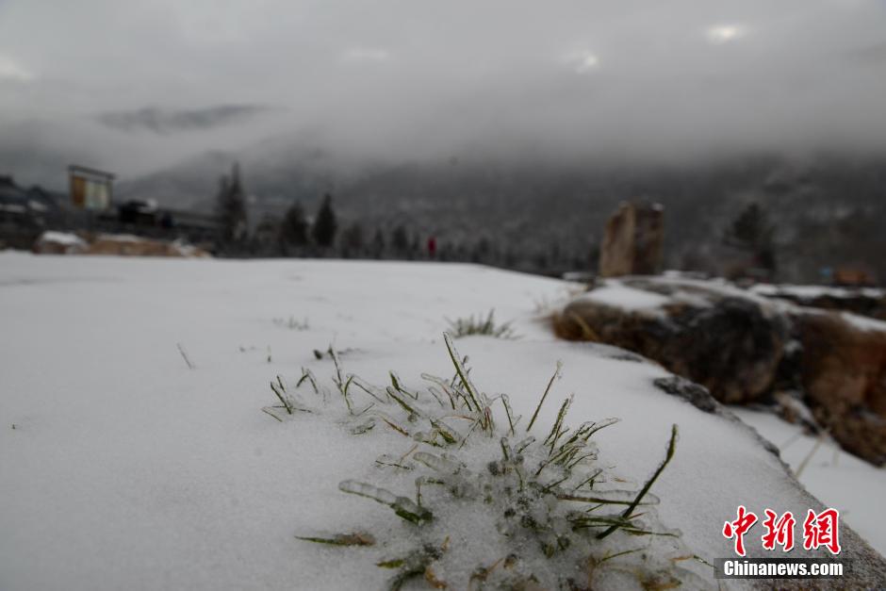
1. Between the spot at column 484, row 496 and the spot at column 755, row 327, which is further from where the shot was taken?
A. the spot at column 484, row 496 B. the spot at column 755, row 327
B
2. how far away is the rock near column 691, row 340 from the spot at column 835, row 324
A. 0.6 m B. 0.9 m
A
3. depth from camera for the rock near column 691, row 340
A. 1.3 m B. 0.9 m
A
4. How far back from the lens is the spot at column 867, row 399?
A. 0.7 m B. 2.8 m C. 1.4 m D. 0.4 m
C
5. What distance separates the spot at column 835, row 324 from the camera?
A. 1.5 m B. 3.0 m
A
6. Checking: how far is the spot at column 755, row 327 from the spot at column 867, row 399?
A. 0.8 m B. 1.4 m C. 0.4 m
C
